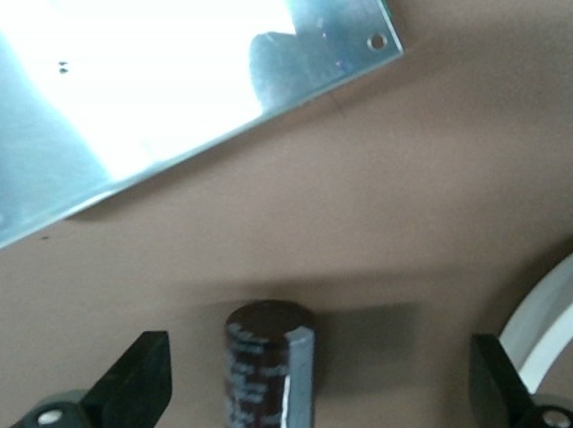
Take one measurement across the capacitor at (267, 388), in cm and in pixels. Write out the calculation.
True size: about 2.7 cm
Opposite edges: (226, 388), (314, 388)
Apparent size = 314 - 226 = 88 px
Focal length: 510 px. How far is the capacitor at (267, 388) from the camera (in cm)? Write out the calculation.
Distance from the camera = focal length * true size / apparent size = 510 * 2.7 / 88 = 15.6 cm
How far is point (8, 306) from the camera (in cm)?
18.4
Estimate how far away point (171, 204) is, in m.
0.172
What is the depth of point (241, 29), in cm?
12.3
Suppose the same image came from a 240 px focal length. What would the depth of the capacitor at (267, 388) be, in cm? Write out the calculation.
Distance from the camera = focal length * true size / apparent size = 240 * 2.7 / 88 = 7.4 cm
